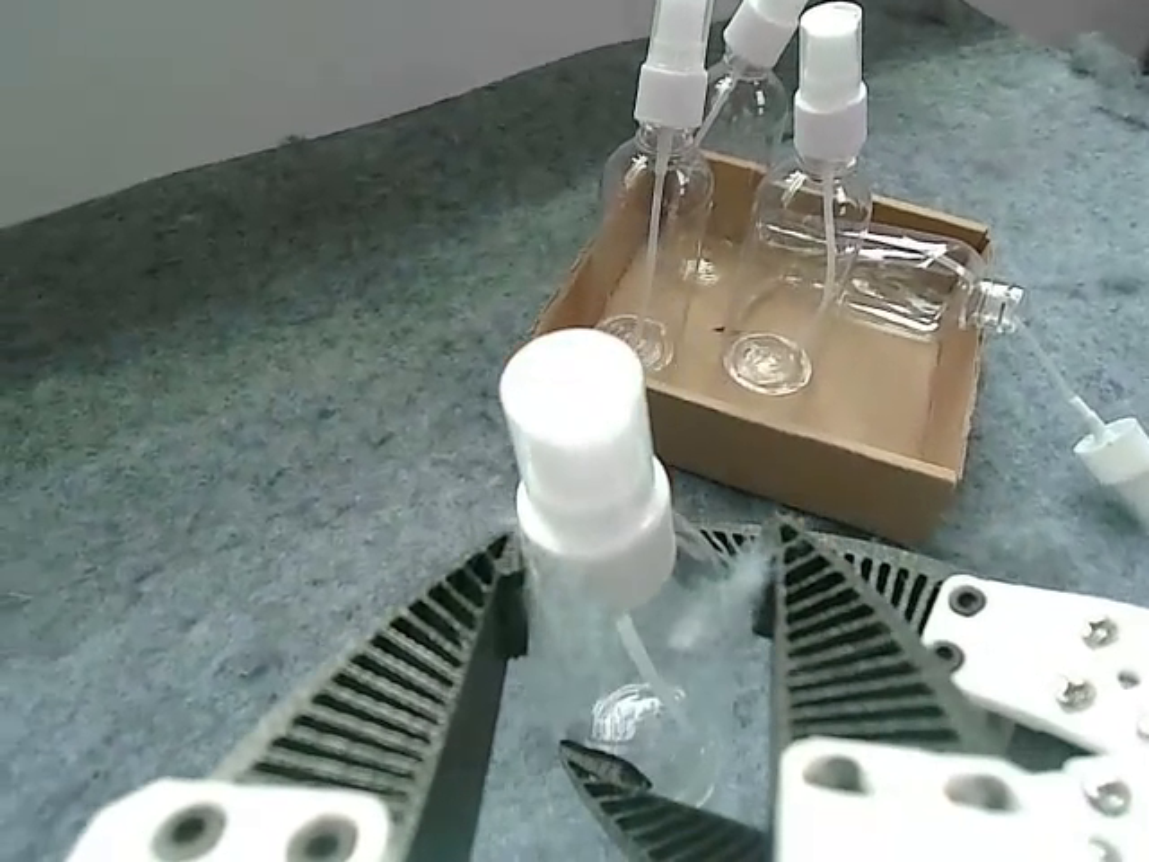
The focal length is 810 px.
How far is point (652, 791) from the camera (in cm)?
14.8
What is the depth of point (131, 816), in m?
0.073
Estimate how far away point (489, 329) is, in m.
0.363
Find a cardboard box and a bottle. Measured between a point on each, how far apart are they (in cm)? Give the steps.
Cardboard box: pixel (864, 449), depth ≈ 27.4 cm
Bottle: pixel (812, 214), depth ≈ 29.0 cm
Offset in the image plane ≈ 8.4 cm
Depth offset = 29.0 − 27.4 = 1.6 cm
Total distance = √(offset in the image plane² + depth offset²) = √(8.4² + 1.6²) = 8.6 cm
